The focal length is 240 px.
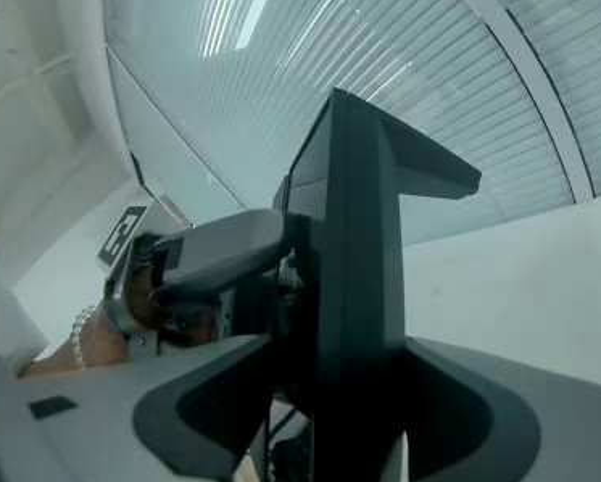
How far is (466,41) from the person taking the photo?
25.5cm

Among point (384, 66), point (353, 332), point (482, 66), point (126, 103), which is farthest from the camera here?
point (126, 103)

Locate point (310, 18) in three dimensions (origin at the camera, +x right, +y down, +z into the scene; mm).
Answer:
(3, -446, 382)

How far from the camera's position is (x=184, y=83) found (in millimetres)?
776

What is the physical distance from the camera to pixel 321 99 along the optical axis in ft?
1.668

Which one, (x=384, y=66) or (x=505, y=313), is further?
(x=384, y=66)

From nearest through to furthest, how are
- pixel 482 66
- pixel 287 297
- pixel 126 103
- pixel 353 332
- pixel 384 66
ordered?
1. pixel 353 332
2. pixel 287 297
3. pixel 482 66
4. pixel 384 66
5. pixel 126 103

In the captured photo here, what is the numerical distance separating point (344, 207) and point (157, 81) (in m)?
1.222

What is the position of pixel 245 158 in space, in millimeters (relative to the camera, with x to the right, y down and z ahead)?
(-206, -298, 867)

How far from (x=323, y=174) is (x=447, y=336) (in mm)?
375

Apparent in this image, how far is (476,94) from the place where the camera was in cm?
30.3

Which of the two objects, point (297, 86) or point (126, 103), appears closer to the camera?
point (297, 86)

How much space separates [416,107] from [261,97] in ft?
1.386

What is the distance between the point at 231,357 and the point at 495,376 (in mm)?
93

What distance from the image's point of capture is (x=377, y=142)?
0.107m

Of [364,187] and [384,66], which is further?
[384,66]

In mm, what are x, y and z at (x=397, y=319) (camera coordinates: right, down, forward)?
(40, 34, 96)

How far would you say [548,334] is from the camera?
204 millimetres

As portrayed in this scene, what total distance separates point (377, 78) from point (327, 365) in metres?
0.497

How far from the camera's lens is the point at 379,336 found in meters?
0.092

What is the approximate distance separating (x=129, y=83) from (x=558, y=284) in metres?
1.773

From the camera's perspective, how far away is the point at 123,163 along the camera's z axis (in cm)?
258.9

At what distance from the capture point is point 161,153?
1.412 m
